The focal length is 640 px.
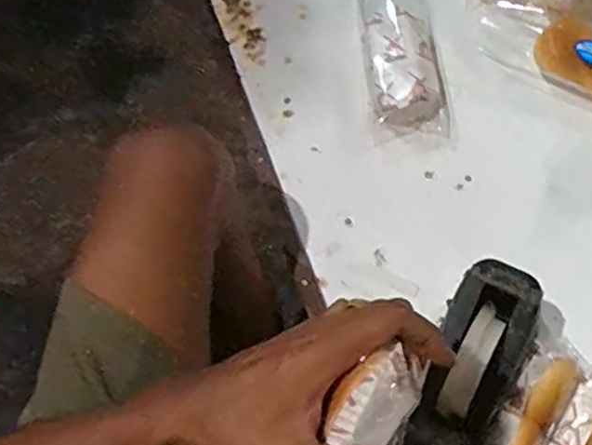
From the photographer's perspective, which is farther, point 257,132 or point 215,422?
point 257,132

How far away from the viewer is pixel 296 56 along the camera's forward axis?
30.33 inches

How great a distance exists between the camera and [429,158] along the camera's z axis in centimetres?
69.5

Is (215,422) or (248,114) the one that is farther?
(248,114)

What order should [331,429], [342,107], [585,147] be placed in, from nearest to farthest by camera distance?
[331,429] → [585,147] → [342,107]

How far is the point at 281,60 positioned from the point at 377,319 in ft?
1.598

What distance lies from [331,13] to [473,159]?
0.256 meters

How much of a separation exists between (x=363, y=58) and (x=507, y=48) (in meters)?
0.174

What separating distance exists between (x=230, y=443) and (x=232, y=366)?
42mm

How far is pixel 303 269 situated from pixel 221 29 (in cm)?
33.4

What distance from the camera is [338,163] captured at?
714 mm

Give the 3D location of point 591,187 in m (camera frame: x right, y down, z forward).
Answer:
(0.309, -0.036, 0.634)

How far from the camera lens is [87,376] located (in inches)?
18.89

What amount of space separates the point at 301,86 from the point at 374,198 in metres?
0.168

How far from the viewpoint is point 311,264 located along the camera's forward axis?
2.209ft

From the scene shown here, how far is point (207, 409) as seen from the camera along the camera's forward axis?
1.150 ft

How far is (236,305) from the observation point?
1.972ft

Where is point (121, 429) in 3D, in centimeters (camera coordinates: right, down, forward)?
(-8.9, 10.8, 36.8)

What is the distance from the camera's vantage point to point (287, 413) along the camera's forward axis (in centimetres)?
33.8

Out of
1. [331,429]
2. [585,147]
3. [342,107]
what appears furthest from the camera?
[342,107]

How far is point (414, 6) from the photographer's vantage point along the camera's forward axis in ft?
2.452

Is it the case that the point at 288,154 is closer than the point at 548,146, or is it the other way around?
the point at 548,146

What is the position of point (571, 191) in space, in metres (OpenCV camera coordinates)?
(0.287, -0.032, 0.637)
